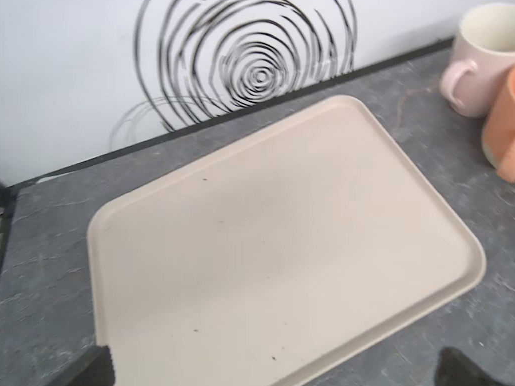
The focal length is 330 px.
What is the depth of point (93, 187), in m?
0.462
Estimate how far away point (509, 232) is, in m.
0.339
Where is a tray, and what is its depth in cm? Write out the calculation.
Position in the image: (272, 257)
Edge pixels: (191, 163), (311, 379)
Apparent span = sqrt((311 - 191)**2 + (379 - 163)**2) = 247 px
Real span ~ 27.2 cm
Depth = focal length * real span / apparent span = 330 * 27.2 / 247 = 36.3 cm
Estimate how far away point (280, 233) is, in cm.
37.7
